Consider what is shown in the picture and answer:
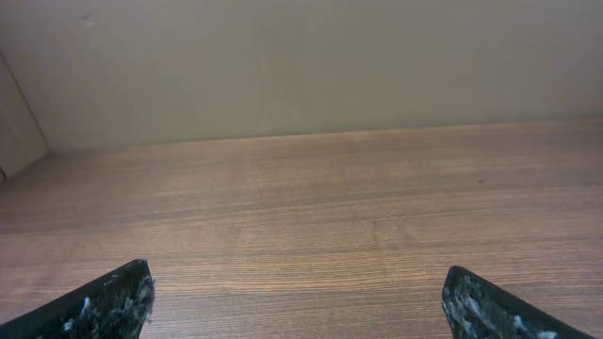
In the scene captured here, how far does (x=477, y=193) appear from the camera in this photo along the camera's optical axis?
0.412 m

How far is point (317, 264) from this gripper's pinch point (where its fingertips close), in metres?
0.239

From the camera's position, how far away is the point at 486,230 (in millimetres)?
350

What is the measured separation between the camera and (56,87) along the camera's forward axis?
591 millimetres

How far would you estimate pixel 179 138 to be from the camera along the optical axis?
0.646m

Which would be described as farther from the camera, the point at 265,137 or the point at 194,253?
the point at 265,137

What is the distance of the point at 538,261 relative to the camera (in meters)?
0.306

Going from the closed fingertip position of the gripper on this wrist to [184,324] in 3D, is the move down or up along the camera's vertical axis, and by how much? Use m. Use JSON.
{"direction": "down", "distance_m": 0.105}

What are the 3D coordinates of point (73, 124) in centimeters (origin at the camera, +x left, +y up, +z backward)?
(47.4, 9.5, -62.9)

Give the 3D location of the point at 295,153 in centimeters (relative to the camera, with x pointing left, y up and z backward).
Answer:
(1.2, 2.9, -55.2)

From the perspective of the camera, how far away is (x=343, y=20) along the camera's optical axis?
536 millimetres

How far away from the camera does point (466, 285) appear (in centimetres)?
8.4

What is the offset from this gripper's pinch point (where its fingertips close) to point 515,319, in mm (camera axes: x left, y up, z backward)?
(-47, 2, 30)

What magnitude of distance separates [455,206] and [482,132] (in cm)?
26.8

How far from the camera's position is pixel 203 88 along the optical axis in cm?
59.4

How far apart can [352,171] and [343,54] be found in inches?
9.11

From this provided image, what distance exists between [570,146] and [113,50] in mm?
822

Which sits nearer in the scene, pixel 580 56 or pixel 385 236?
pixel 385 236

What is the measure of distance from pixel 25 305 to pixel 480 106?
0.755m

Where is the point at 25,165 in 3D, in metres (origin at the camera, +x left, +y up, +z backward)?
(0.538, 0.010, -0.589)

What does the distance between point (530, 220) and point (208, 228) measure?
1.285ft

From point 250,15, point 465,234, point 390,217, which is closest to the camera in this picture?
point 465,234

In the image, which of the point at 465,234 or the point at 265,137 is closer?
the point at 465,234

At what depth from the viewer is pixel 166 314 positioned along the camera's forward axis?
0.283 m

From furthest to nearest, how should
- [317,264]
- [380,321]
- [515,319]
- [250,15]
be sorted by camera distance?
[250,15], [317,264], [380,321], [515,319]

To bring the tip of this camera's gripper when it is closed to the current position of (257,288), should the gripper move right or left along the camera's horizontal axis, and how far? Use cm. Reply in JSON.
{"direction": "left", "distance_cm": 4.3}

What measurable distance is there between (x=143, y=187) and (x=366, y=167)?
0.360 meters
